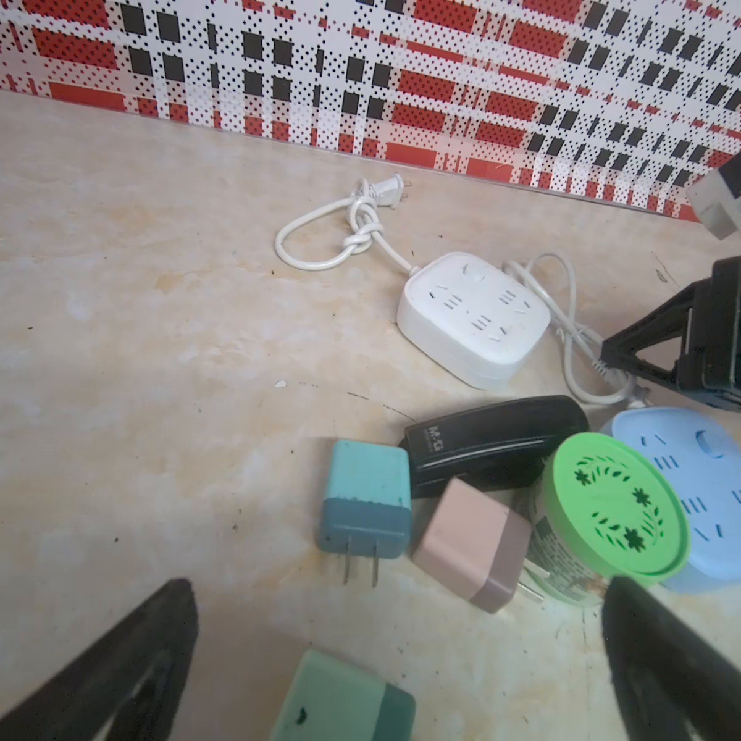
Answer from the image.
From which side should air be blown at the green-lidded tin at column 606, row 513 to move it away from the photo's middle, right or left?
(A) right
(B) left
B
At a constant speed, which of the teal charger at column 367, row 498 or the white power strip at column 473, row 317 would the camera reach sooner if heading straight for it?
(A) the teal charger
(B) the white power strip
A
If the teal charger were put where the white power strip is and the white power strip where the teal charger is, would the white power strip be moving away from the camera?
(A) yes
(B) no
B
